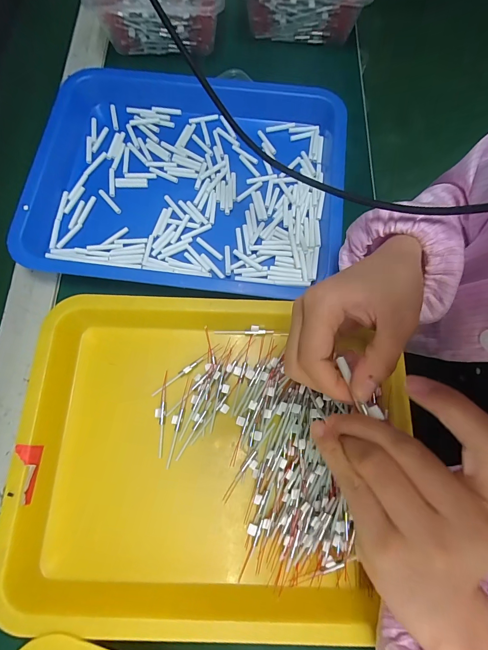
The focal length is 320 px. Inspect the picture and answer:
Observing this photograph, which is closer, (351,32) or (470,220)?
(470,220)

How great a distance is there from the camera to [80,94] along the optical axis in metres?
0.390

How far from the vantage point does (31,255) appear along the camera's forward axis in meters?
0.319

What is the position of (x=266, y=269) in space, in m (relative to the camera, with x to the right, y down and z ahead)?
(0.024, -0.059, 0.344)

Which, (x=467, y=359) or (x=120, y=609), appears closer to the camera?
(x=120, y=609)

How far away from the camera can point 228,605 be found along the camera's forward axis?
24.7 cm

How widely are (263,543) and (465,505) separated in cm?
18.5

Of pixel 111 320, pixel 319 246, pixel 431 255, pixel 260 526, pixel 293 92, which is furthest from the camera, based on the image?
pixel 293 92

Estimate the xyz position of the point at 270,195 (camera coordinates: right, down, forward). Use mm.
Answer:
(30, -149, 373)

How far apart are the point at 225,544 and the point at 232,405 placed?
0.379ft

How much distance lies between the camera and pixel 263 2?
0.413 metres

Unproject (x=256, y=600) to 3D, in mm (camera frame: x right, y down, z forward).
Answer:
(10, 215, 251)

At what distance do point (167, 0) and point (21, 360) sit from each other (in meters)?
0.454

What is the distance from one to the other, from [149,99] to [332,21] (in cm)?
26.4

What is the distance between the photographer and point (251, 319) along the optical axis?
1.036ft

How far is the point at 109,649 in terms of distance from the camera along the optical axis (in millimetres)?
228

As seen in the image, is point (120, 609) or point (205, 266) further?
point (205, 266)

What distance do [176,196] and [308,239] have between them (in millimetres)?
157

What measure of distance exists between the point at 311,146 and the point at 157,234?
0.697 ft

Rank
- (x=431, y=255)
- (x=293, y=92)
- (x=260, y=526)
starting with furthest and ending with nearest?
(x=293, y=92), (x=260, y=526), (x=431, y=255)

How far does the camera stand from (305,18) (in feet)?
1.387

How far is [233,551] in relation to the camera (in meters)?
0.273

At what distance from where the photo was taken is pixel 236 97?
38.5cm
